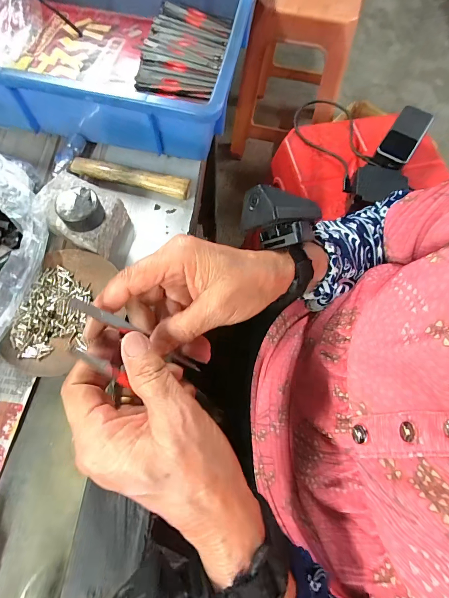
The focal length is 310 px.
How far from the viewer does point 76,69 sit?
418 mm

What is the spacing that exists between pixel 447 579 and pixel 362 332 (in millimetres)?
142

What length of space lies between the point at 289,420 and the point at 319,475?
0.192ft

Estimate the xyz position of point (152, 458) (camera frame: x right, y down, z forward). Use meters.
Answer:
(-0.035, 0.077, 0.149)

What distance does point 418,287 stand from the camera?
0.218 m

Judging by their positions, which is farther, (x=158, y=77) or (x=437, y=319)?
(x=158, y=77)

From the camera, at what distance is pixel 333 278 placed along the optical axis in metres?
0.276

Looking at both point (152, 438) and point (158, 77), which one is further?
point (158, 77)

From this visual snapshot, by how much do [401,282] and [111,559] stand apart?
0.941 ft

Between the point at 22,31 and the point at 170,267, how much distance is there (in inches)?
19.24

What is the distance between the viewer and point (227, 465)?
0.154 meters

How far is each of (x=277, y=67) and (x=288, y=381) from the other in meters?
1.425

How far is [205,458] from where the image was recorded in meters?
0.151

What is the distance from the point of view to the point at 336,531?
0.759 ft

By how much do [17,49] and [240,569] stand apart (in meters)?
0.615

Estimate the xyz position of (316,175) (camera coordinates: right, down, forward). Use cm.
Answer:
(16.0, -21.6, 54.1)

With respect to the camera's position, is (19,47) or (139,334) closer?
(139,334)

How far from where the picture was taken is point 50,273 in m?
0.290

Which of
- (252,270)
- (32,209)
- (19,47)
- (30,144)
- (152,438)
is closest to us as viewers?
(152,438)

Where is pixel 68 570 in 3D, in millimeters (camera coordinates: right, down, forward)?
(-106, 185, 211)

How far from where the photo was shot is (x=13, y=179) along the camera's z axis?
295 mm

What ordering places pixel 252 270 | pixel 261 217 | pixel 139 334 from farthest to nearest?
1. pixel 261 217
2. pixel 252 270
3. pixel 139 334

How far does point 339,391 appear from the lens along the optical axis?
24.3 centimetres
